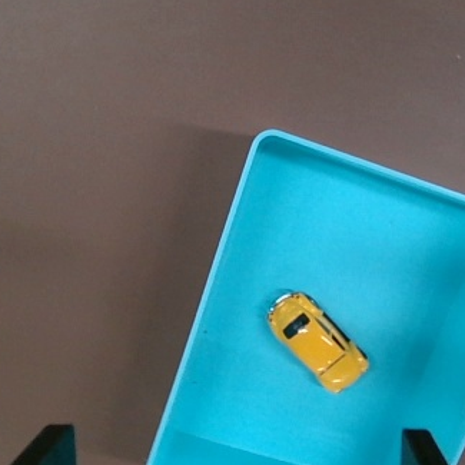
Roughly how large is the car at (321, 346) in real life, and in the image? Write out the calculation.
True span ~ 10.3 cm
Edge pixels: (277, 300), (354, 381)
Apparent span = sqrt((354 - 277)**2 + (381 - 300)**2) = 112 px
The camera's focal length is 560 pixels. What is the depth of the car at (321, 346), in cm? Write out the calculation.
Depth = focal length * true span / apparent span = 560 * 10.3 / 112 = 51.5 cm
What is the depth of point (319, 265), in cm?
51.1
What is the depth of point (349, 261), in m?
0.511
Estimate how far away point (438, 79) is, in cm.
48.2
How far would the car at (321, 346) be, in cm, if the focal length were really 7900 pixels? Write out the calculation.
Depth = focal length * true span / apparent span = 7900 * 10.3 / 112 = 726.5 cm
